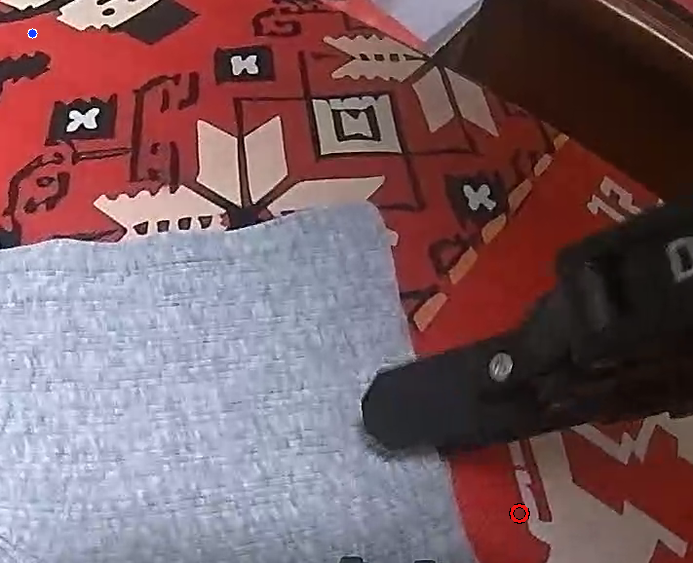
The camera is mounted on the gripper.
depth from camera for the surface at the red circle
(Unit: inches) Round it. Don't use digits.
seven inches
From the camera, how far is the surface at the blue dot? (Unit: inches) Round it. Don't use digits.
ten inches
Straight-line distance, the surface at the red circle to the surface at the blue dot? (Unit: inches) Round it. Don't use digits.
ten inches
